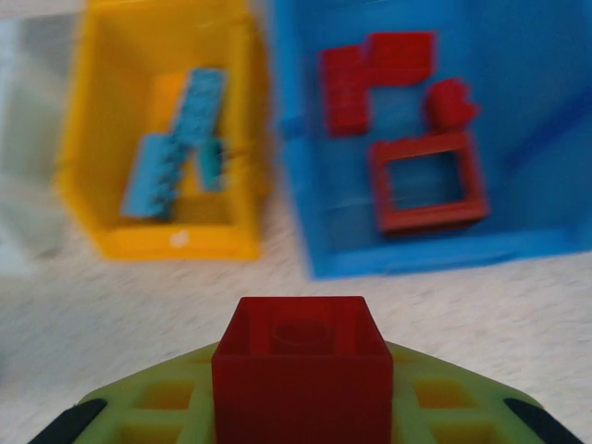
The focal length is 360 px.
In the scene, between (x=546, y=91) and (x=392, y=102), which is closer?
(x=546, y=91)

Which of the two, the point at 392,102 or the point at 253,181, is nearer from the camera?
the point at 253,181

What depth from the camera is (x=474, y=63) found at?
0.270 metres

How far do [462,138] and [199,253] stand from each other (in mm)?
188

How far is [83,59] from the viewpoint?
0.240 metres

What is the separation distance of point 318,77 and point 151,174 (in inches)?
5.79

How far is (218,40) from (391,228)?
0.190 metres

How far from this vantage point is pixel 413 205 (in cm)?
25.5

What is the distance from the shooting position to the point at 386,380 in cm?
5.7

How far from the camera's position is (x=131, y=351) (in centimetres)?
27.4

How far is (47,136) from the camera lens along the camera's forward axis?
0.282m

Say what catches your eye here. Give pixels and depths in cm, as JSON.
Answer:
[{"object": "held red brick", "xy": [301, 365], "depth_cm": 5.6}, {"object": "blue bin", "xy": [416, 254], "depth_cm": 20.1}, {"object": "orange bin", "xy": [157, 242], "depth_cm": 24.6}]

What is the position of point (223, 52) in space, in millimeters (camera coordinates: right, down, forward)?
(-59, -138, 286)

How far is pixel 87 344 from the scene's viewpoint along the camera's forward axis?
28.0cm

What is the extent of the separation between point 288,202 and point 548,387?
210 millimetres

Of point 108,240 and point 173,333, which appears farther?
point 173,333

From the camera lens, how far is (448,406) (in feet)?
0.206

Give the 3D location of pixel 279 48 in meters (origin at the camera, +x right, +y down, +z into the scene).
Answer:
(-0.009, -0.087, 0.176)
